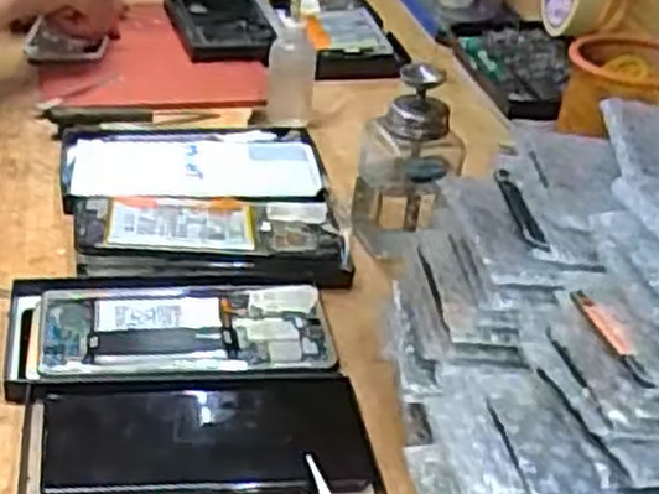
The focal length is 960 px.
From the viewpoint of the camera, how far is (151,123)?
0.766m

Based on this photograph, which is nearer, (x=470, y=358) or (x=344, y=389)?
(x=470, y=358)

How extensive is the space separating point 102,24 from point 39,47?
7.5cm

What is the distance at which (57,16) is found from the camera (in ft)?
2.566

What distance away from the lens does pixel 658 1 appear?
77.8 centimetres

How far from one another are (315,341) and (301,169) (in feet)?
0.603

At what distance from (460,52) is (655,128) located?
0.447m

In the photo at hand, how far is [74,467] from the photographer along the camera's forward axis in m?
0.440

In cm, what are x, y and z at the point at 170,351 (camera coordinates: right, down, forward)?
(-8.6, 5.6, 51.3)

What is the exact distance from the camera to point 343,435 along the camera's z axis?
489mm

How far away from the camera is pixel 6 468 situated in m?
0.447

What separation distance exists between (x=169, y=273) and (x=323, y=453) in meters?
0.163

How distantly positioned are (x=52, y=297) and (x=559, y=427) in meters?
0.299

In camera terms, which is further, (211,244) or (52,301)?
(211,244)

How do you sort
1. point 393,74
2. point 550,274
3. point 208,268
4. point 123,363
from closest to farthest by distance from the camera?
point 550,274 < point 123,363 < point 208,268 < point 393,74

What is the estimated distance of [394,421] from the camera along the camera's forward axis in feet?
1.683

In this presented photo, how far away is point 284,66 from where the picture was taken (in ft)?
2.594

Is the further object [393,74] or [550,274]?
[393,74]

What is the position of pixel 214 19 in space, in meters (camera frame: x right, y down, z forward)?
(-0.112, -0.218, 0.939)

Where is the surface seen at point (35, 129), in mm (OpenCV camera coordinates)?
(-230, -93, 737)

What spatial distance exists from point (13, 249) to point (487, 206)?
1.020ft

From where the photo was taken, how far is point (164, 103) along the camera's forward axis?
0.803 metres

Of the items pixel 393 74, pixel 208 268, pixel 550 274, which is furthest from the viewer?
pixel 393 74
